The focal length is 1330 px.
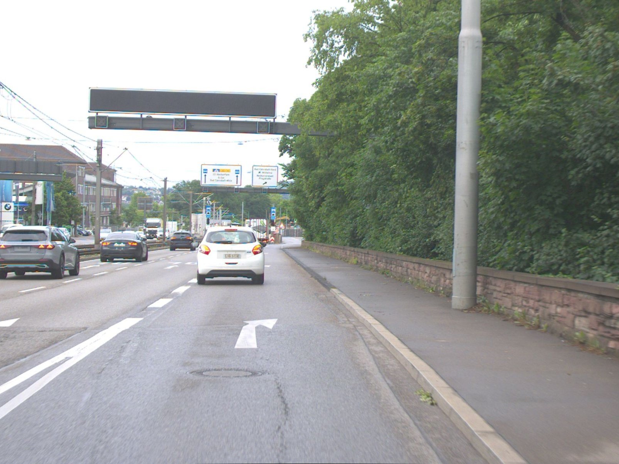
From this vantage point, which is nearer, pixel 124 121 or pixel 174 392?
pixel 174 392

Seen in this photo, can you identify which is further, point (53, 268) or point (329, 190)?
point (329, 190)

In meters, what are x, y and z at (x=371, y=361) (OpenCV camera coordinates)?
(0.64, 1.34, 13.74)

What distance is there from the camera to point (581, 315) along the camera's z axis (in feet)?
50.3

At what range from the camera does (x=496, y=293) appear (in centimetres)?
2113

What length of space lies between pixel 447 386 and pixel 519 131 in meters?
9.03

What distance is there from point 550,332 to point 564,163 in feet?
13.8

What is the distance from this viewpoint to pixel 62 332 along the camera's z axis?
55.2ft

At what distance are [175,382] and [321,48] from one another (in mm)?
30491

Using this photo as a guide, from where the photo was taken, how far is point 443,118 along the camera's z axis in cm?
2552

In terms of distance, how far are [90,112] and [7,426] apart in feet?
148

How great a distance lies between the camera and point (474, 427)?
8.92 meters

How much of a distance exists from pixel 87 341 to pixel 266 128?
3822cm

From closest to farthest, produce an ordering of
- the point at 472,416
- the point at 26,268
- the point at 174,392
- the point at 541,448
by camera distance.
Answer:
1. the point at 541,448
2. the point at 472,416
3. the point at 174,392
4. the point at 26,268

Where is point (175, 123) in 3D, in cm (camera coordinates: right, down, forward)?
(-546, -439, 5408)

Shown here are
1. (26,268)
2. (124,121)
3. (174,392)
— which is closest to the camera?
(174,392)

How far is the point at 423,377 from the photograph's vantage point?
40.2 feet

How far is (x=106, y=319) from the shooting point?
19.2 m

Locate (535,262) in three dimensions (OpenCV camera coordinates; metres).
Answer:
(3.57, 0.47, 20.96)

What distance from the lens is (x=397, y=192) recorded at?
42.3 metres

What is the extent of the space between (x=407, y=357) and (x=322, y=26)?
1177 inches

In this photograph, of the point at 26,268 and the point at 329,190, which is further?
the point at 329,190

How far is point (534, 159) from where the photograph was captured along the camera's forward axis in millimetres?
20579
